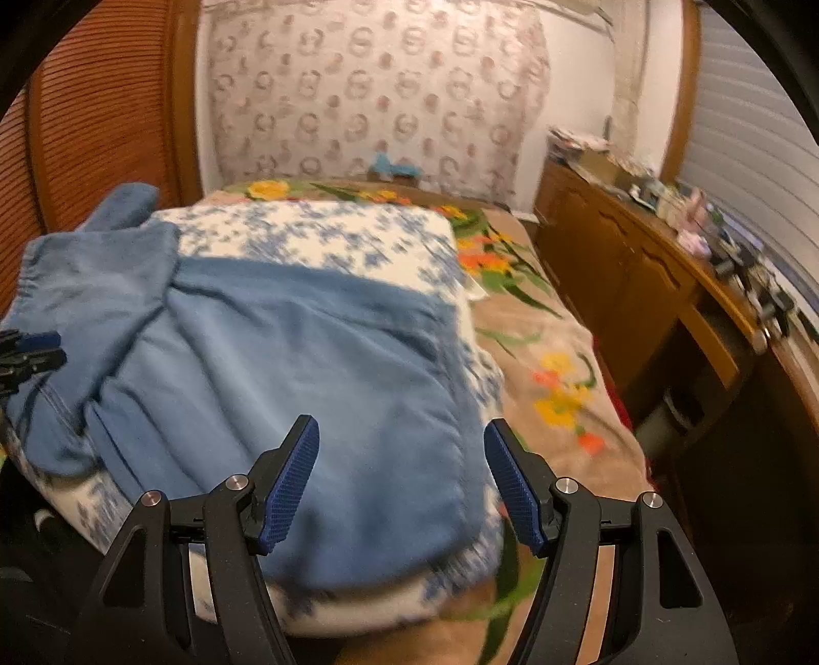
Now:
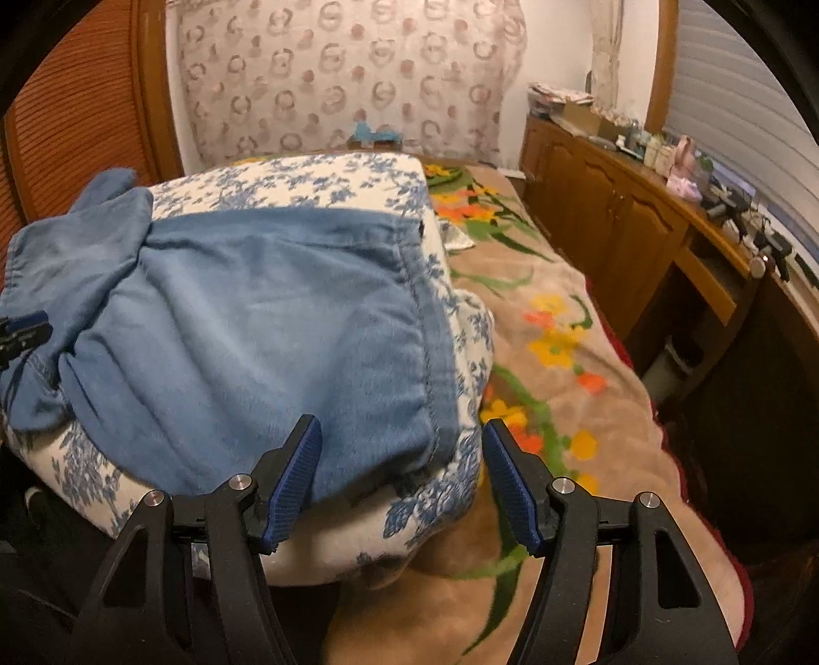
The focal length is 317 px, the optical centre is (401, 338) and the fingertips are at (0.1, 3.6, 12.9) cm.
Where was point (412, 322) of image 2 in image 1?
[451, 422]
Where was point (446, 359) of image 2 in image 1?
[480, 459]
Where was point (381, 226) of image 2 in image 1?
[420, 311]
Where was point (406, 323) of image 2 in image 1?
[446, 423]
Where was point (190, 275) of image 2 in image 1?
[225, 336]
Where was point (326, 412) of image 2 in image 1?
[376, 507]
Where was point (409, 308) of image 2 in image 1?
[448, 407]
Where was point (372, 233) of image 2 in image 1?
[411, 317]
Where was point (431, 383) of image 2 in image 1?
[466, 482]
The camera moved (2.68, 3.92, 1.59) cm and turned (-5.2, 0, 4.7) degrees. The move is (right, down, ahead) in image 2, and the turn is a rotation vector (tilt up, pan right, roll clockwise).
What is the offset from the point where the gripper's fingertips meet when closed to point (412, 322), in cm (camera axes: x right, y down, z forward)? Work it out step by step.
In image 1: (451, 422)
Lens distortion: small
Corrected for the turn = (451, 422) rotated by (5.2, 0, -4.7) degrees = (455, 388)
Shift in y = 388 − 322 = 66 px
Pixels from centre = 388 − 338 = 50 px
Depth = (focal length × move down − pixels from centre × move ahead) ÷ shift = (317 × 3.92 − 50 × 1.59) ÷ 66 = (1242.64 − 79.5) ÷ 66 = 1163.14 ÷ 66 = 17.6 cm
Right of the camera = (x − centre x) × depth ÷ focal length = (412 − 401) × 17.6 ÷ 317 = 0.6 cm
Down from the camera = (y − centre y) × depth ÷ focal length = (322 − 338) × 17.6 ÷ 317 = -0.9 cm
Offset = (right, down, depth) − fingertips = (0.6, -0.9, 17.6) − (0.1, 3.6, 12.9) = (0.5, -4.5, 4.7) cm
Between the fingers? no
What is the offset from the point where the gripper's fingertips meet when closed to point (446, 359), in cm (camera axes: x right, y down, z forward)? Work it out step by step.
In image 1: (480, 459)
Lens distortion: too large to triangulate
Depth ≈ 15.6 cm
Right of the camera = (x − centre x) × depth ÷ focal length = (446 − 401) × 15.6 ÷ 317 = 2.2 cm
Down from the camera = (y − centre y) × depth ÷ focal length = (359 − 338) × 15.6 ÷ 317 = 1.0 cm
Offset = (right, down, depth) − fingertips = (2.2, 1.0, 15.6) − (0.1, 3.6, 12.9) = (2.1, -2.6, 2.7) cm
Between the fingers? no
